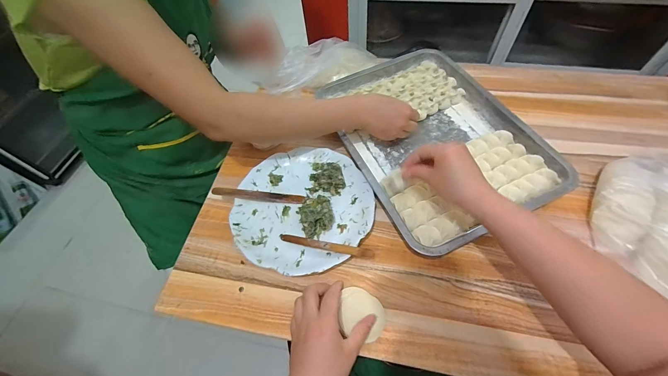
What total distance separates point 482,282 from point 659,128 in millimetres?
462

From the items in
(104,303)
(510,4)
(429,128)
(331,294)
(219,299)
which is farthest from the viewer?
(104,303)

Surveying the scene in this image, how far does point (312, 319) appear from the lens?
33.0cm

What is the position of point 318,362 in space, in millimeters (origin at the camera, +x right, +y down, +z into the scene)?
(-16, 184, 303)

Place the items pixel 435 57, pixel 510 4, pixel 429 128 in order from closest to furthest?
pixel 429 128
pixel 435 57
pixel 510 4

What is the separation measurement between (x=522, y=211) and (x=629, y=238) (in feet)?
0.713

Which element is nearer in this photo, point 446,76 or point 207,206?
point 207,206

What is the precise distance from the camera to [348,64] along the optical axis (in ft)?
1.993

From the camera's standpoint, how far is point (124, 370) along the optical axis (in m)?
1.107

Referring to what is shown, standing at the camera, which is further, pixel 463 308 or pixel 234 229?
pixel 234 229

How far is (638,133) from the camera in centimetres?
50.2

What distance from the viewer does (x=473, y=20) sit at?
3.302ft

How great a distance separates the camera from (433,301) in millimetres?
384

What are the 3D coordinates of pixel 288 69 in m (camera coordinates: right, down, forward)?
(-0.090, -0.233, 0.565)

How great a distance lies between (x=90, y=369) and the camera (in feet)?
3.434

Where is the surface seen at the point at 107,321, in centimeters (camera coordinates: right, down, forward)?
(-92.0, 53.9, 116.2)

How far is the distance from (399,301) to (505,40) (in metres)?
0.853

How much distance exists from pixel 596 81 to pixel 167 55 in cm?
77.5

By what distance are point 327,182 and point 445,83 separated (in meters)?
0.333

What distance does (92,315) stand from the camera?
1.165 meters

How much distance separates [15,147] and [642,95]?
2100mm

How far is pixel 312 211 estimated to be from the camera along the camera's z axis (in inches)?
16.68

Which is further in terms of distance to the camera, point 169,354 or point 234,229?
point 169,354
